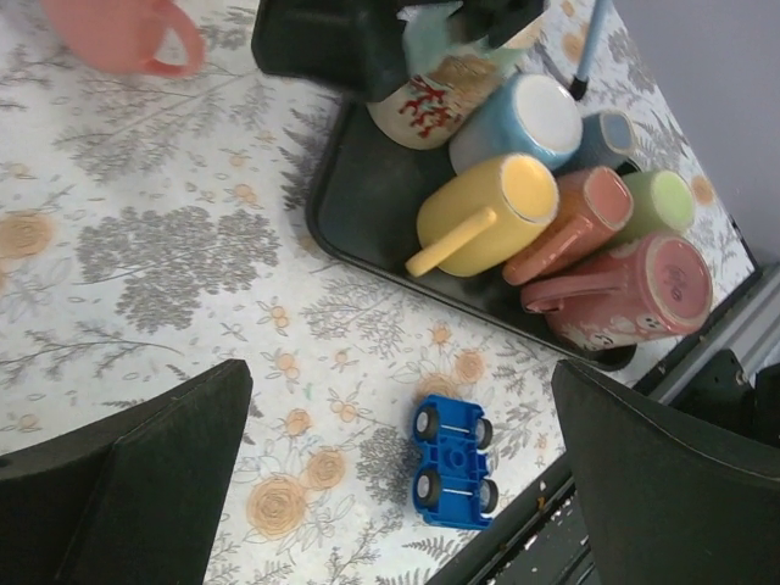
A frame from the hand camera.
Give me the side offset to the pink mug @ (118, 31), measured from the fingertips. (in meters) 0.177 metres left
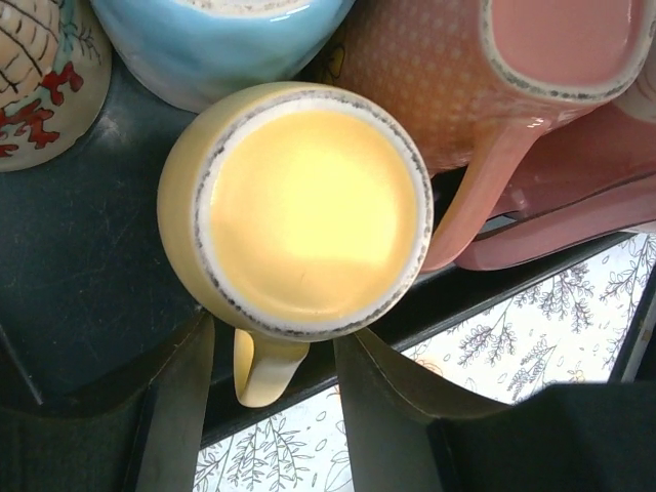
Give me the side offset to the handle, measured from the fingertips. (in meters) 0.004 metres left
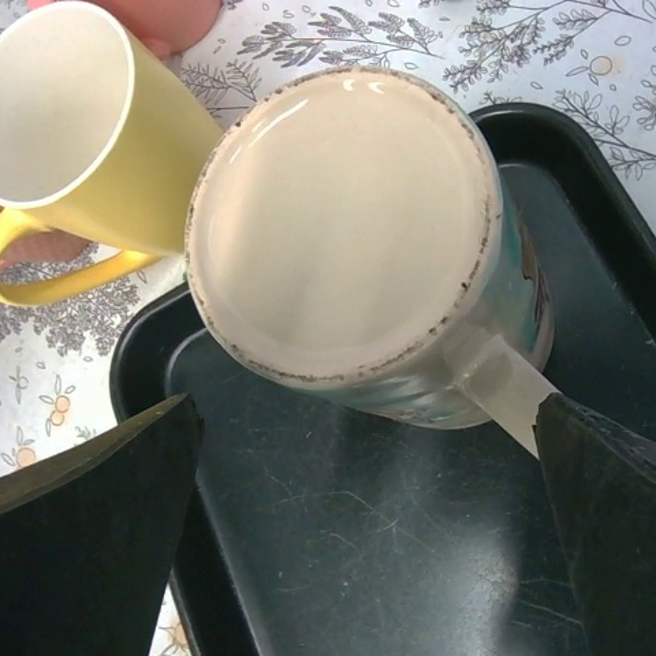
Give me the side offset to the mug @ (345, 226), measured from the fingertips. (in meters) 0.004 metres left
